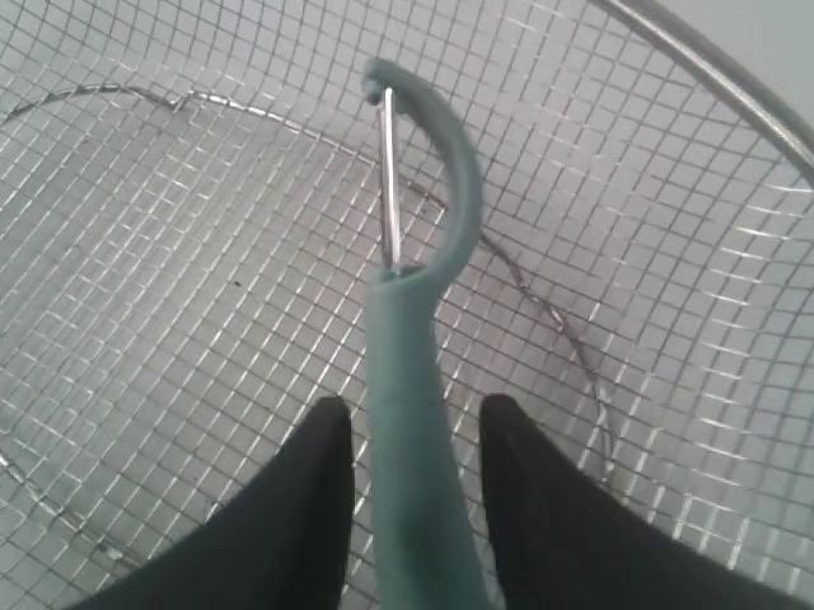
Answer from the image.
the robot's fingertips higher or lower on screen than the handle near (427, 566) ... Higher.
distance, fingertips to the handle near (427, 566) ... 3.3 cm.
